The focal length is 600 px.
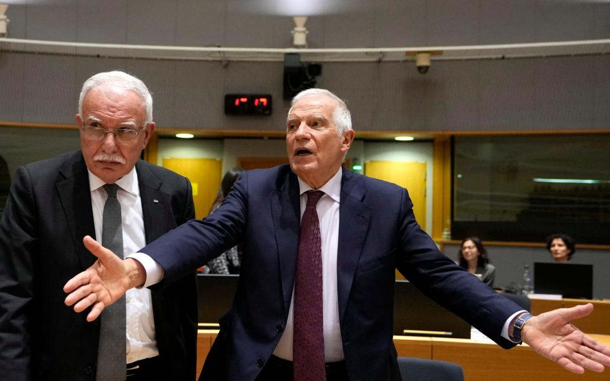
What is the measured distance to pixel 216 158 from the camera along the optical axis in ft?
27.5

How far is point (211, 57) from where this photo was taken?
7761mm

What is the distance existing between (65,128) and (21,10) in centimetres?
160

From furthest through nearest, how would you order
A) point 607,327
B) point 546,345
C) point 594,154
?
point 594,154 > point 607,327 > point 546,345

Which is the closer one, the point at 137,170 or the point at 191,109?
the point at 137,170

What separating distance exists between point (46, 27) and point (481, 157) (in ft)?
19.6

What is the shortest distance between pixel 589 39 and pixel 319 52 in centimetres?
337

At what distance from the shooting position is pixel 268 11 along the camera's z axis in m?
8.02

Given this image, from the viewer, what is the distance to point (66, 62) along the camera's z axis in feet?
25.3

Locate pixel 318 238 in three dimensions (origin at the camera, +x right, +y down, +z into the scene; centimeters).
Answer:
(4, 14, 178)

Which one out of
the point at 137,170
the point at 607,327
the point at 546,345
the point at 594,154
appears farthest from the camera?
the point at 594,154

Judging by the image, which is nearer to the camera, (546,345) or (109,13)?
(546,345)

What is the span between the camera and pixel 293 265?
174 centimetres

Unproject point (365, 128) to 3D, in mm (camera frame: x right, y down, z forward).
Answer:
(801, -818, 7828)

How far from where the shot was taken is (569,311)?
5.04 feet

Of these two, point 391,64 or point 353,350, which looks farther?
point 391,64

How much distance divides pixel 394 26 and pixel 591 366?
6906 mm

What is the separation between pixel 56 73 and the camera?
771 centimetres

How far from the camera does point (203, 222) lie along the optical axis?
1.72 metres

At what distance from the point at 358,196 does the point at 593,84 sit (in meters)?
6.71

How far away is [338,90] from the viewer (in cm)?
791

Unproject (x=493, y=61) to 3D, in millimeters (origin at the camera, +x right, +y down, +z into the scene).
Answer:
(2421, -1656, 7681)

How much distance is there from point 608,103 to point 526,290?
314 centimetres
